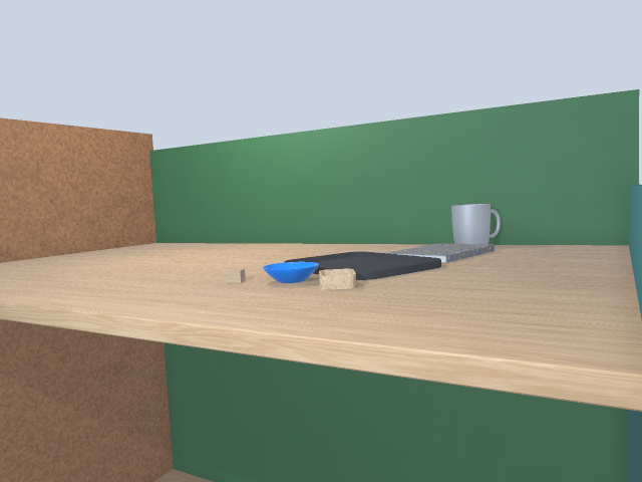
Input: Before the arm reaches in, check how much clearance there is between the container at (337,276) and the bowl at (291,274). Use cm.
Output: 1.7
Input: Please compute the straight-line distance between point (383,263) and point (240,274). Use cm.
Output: 32.0
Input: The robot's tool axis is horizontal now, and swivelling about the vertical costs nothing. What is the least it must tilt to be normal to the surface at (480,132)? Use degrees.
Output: 0
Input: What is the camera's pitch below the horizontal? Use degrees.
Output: 5
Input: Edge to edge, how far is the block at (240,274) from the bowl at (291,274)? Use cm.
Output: 4.4
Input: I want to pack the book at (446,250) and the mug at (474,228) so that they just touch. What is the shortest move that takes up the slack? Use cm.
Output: 1.3
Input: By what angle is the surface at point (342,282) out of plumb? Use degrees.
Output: 0
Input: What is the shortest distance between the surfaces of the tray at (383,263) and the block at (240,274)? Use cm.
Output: 12.9
